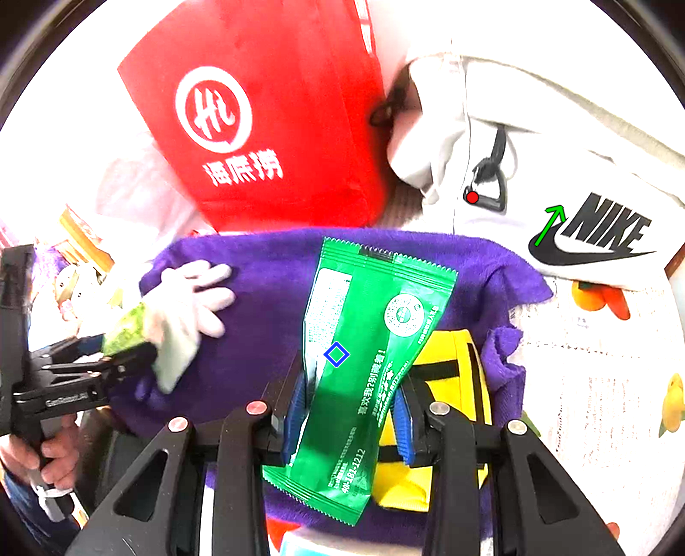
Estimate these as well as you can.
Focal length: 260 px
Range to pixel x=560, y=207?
13.2 centimetres
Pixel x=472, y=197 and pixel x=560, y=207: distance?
6.7 centimetres
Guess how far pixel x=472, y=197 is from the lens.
16.7 centimetres
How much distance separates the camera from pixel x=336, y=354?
9.7 centimetres
